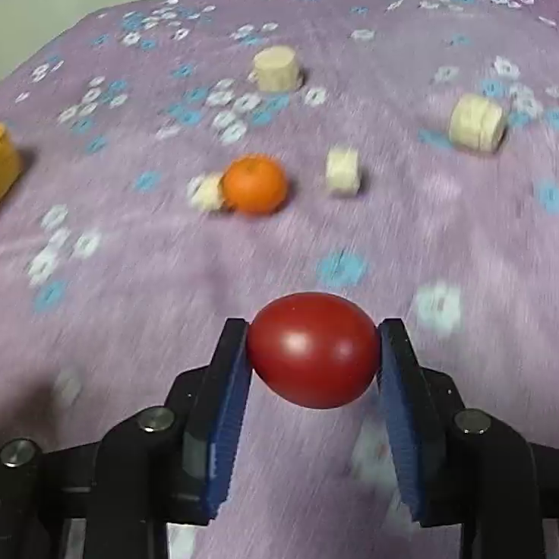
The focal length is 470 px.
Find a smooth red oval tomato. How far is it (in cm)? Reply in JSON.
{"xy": [314, 350], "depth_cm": 9.6}
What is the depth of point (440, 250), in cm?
22.0
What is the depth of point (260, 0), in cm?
56.1
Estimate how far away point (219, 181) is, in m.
0.25
